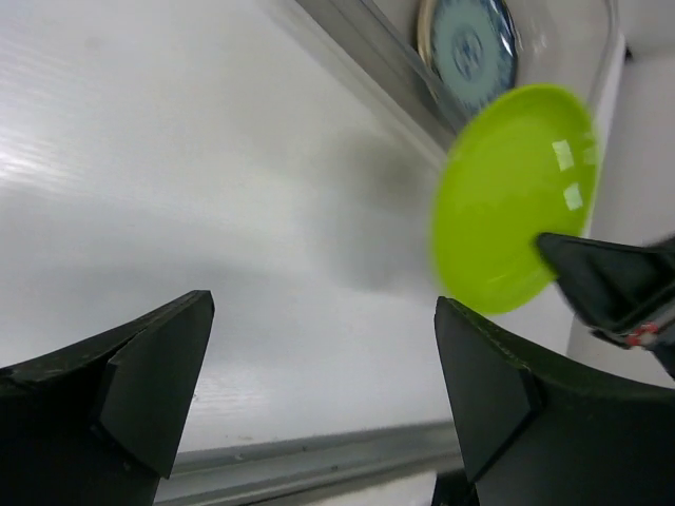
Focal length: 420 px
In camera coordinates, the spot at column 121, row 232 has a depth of 273 mm.
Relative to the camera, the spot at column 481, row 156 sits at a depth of 246 mm.
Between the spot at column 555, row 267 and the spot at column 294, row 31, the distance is 273 mm.
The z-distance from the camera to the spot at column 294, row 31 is 335 mm.
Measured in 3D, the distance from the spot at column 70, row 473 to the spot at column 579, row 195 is 320 mm.
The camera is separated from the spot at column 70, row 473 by 74 mm.
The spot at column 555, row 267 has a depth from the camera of 293 mm.
